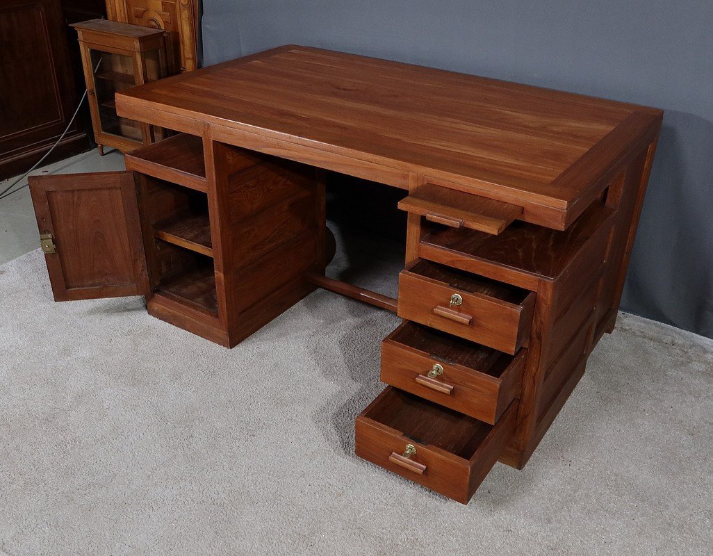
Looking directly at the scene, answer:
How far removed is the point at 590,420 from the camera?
185 centimetres

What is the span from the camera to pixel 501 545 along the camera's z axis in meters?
1.50

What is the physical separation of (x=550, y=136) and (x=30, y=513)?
4.74 feet

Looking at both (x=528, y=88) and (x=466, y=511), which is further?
(x=528, y=88)

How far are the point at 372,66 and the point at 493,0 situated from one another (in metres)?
0.41

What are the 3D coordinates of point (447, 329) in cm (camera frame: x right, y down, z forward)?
(19, 11, 150)

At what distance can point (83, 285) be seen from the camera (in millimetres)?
2148

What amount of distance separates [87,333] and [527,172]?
140 cm

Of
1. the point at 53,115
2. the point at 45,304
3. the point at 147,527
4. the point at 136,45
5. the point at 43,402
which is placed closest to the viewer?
the point at 147,527

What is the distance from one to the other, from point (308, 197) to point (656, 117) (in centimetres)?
103

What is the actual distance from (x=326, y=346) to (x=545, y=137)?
87cm

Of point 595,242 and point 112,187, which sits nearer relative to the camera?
point 595,242

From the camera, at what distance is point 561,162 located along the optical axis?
1542 mm

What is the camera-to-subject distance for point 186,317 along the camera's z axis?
2170 millimetres

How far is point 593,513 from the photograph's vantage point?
1.58m

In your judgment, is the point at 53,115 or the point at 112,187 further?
the point at 53,115

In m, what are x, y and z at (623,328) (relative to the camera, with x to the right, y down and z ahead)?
(0.83, 0.16, 2.23)

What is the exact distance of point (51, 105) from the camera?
10.8 ft

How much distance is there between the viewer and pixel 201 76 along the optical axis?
208cm

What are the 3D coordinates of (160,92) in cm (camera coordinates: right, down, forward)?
(-53, -50, 194)

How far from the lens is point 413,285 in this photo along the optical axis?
1.51m

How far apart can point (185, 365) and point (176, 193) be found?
538 mm

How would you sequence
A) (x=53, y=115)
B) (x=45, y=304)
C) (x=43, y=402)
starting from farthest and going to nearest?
1. (x=53, y=115)
2. (x=45, y=304)
3. (x=43, y=402)
